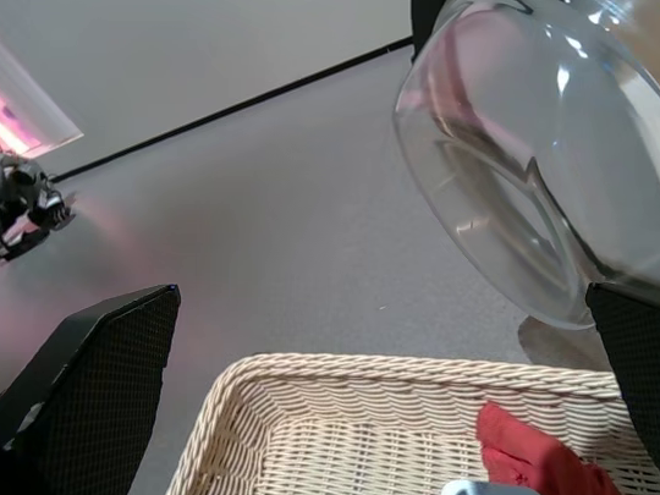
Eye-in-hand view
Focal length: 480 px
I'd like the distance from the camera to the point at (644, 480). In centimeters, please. Looks like 26.0 cm.
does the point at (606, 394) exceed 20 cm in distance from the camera Yep.
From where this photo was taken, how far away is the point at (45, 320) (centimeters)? Its depth is about 143.7 cm.
